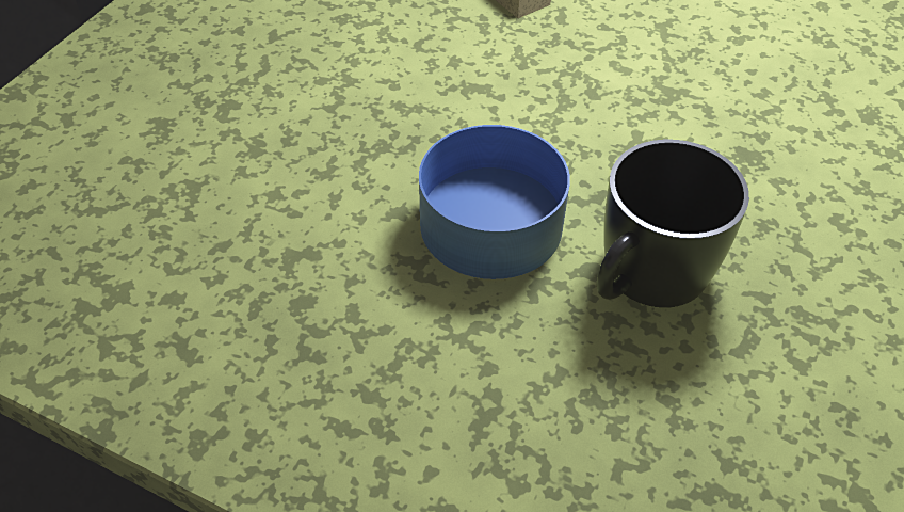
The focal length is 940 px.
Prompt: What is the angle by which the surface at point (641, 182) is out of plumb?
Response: 4 degrees

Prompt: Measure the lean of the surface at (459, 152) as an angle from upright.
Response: 0 degrees

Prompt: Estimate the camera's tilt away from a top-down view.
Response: 41 degrees

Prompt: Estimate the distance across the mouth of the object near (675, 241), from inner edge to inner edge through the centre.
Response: 7.9 cm

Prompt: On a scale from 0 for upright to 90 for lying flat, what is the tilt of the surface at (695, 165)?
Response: 2 degrees

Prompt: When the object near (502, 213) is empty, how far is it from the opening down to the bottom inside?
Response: 4.0 cm

